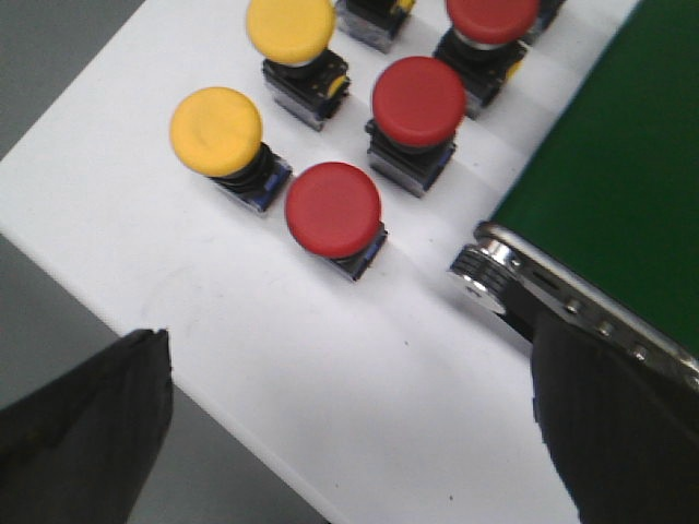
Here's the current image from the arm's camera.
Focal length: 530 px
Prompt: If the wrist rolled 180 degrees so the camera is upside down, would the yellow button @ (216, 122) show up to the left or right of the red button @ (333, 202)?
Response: Right.

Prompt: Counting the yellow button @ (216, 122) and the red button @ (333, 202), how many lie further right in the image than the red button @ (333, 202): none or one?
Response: None.

